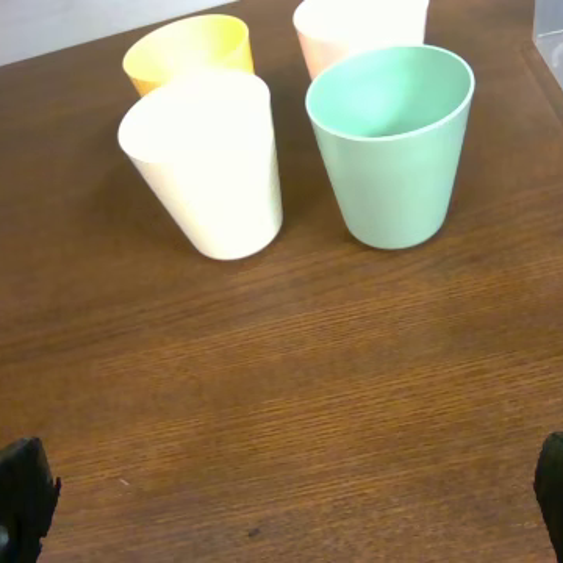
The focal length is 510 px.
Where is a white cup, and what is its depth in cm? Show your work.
Position in the image: (196, 132)
Edges: (190, 75), (209, 256)
Size in pixels = sqrt((209 - 190)^2 + (256 - 75)^2) = 182 px
Physical size: about 9.8 cm
Depth = focal length * physical size / size in pixels = 510 * 9.8 / 182 = 27.5 cm
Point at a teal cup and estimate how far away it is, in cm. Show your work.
Position in the image: (390, 99)
Edges: (376, 50), (434, 232)
Size in pixels = sqrt((434 - 376)^2 + (232 - 50)^2) = 191 px
Physical size: about 9.7 cm
Depth = focal length * physical size / size in pixels = 510 * 9.7 / 191 = 25.9 cm
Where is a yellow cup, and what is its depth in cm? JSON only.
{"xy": [202, 41], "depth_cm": 32.7}
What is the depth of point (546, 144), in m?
0.312
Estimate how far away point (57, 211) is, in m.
0.366
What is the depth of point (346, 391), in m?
0.235
